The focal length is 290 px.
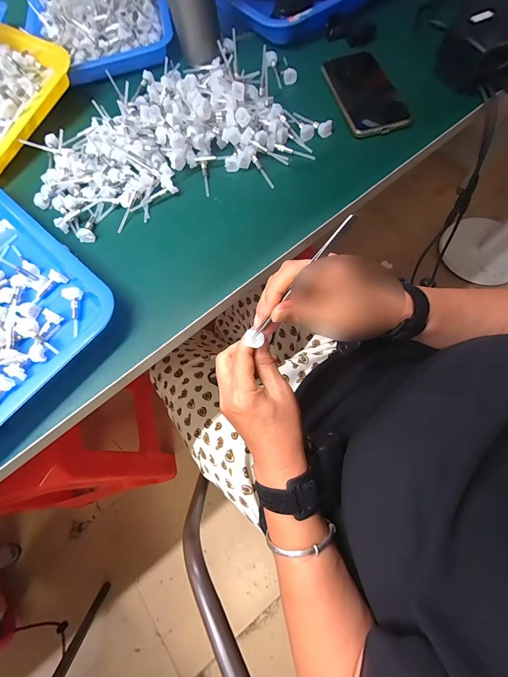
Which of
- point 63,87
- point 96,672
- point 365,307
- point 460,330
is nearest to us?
point 365,307

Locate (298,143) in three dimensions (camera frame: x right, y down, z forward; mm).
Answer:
(60, -259, 378)

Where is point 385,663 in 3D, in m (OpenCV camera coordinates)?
(0.086, 0.211, 0.185)

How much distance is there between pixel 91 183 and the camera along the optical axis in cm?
37.7

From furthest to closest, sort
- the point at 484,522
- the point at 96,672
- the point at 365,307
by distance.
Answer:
the point at 96,672 → the point at 365,307 → the point at 484,522

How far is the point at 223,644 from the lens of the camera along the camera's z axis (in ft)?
0.98

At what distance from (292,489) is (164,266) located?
27.6 centimetres

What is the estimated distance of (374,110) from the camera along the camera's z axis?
798 millimetres

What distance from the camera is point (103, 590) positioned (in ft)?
2.76

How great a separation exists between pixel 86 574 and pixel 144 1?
1.46 m

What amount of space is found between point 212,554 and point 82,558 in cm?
46.3

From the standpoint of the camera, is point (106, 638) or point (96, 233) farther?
point (106, 638)

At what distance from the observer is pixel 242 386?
0.829 ft

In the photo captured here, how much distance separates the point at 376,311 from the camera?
0.27 m

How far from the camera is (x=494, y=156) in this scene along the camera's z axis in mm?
1035

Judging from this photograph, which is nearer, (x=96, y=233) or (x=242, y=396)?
(x=242, y=396)

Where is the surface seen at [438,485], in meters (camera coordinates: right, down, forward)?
(0.132, 0.105, 0.204)

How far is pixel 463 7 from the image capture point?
37.3 cm

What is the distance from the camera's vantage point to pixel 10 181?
42.9 cm

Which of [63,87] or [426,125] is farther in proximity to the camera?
[63,87]

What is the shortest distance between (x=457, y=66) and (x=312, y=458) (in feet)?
1.69

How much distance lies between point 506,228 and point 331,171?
1.04 metres

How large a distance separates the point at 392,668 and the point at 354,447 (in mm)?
146
